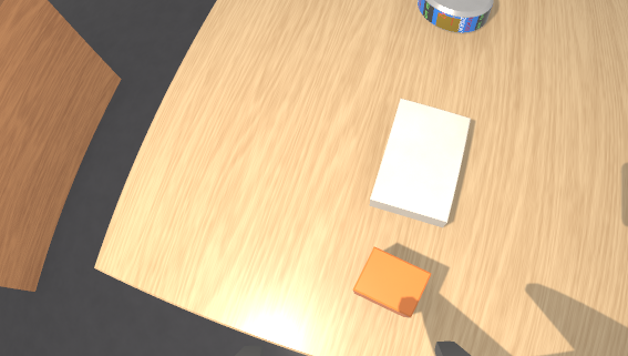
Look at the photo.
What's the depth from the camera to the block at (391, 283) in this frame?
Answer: Approximately 27.4 cm.
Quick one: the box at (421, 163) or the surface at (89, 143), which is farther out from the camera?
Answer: The surface at (89, 143).
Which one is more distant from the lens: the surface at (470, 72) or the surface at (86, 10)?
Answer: The surface at (86, 10).
